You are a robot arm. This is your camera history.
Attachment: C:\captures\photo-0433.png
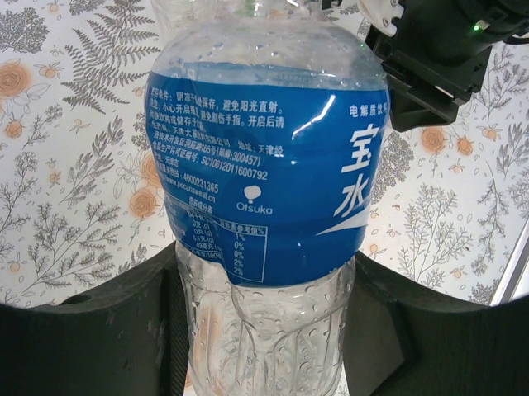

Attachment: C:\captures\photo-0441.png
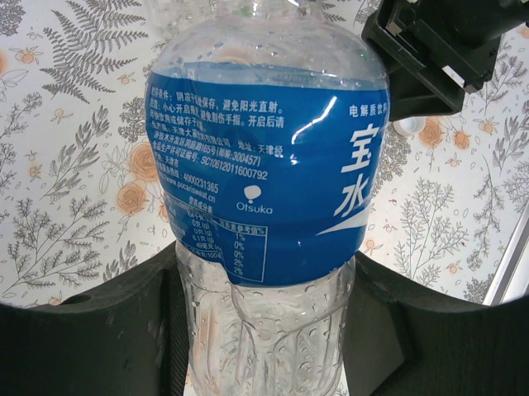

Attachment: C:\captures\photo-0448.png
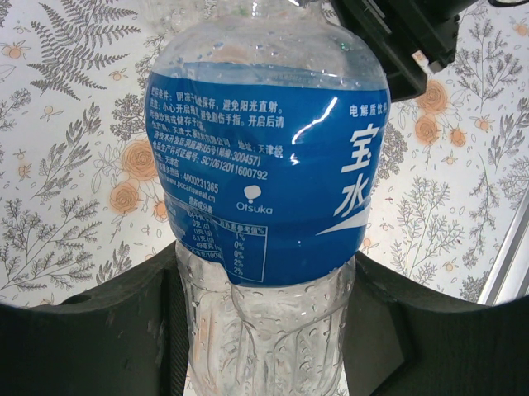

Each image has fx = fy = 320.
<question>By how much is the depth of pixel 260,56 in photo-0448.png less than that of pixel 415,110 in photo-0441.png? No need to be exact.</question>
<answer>0.22 m</answer>
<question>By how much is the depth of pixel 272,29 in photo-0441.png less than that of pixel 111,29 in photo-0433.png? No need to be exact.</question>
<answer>0.30 m</answer>
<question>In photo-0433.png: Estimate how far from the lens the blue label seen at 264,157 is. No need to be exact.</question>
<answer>~0.06 m</answer>
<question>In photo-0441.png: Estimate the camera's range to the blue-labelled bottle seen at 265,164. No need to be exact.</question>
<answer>~0.06 m</answer>
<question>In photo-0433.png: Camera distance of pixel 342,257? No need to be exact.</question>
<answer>~0.08 m</answer>
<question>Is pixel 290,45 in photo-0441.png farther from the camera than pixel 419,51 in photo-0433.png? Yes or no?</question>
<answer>no</answer>
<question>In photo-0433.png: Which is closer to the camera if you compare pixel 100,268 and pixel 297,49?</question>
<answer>pixel 297,49</answer>
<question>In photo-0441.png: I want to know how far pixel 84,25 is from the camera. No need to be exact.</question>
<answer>~0.34 m</answer>
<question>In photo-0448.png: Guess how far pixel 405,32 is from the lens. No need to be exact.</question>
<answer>~0.22 m</answer>
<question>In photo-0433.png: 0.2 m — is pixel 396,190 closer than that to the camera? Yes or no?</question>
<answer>no</answer>
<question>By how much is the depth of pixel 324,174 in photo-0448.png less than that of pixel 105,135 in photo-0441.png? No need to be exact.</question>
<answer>0.26 m</answer>
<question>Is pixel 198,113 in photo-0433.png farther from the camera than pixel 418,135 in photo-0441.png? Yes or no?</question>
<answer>no</answer>
